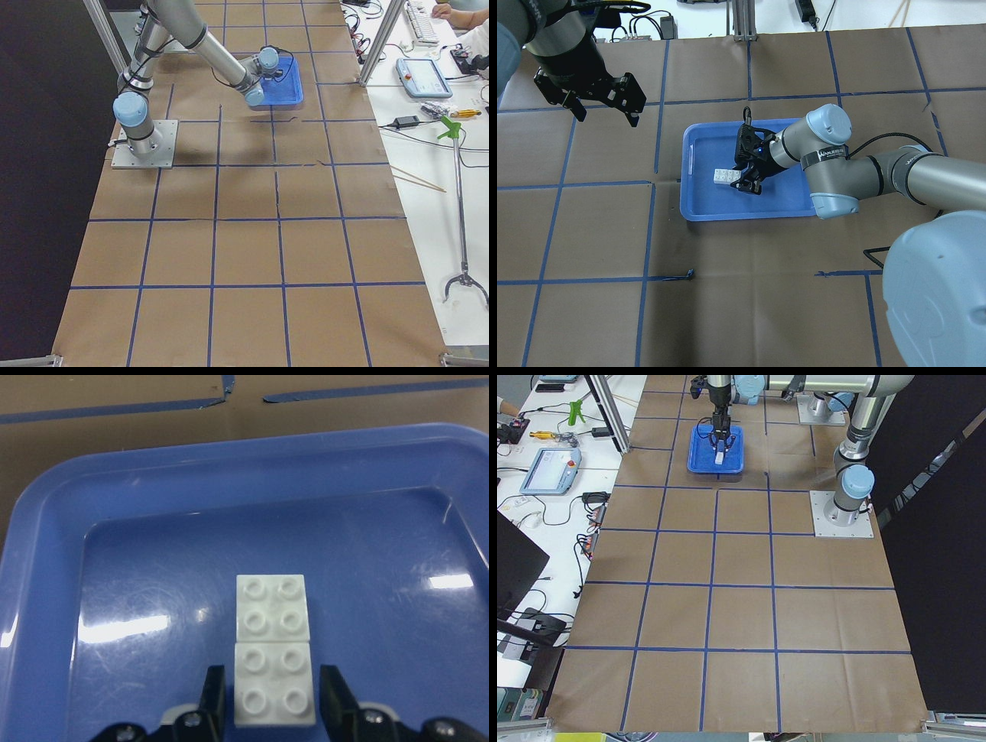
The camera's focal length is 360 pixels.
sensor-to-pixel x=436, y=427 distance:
20.1 centimeters.
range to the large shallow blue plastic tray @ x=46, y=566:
17.2 centimeters.
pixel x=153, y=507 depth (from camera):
20.5 centimeters.
